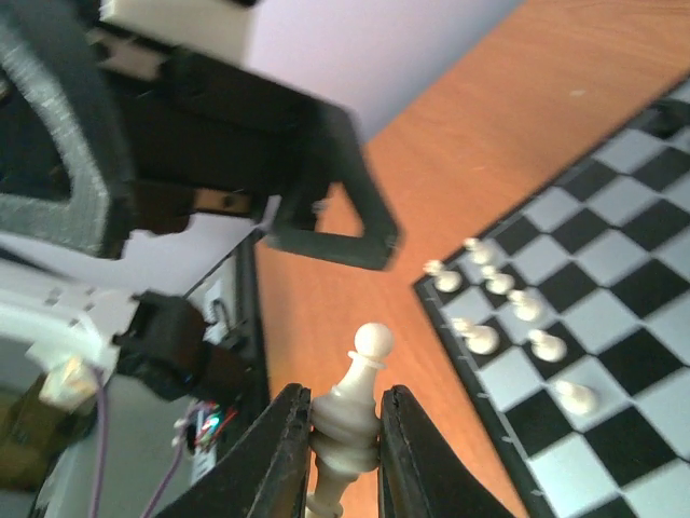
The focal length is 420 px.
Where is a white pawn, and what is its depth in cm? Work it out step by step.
Position in the image: (446, 280)
Endpoints: (423, 266), (458, 287)
Size in the image = sqrt((458 - 423)**2 + (287 - 266)**2) = 41 px
True size ~ 3.3 cm
Depth = focal length * true size / size in the image = 420 * 3.3 / 41 = 33.8 cm
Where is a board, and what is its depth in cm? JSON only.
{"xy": [595, 245], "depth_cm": 27.6}
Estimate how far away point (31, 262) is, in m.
0.66
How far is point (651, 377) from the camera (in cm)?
21.6
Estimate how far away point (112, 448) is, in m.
0.62
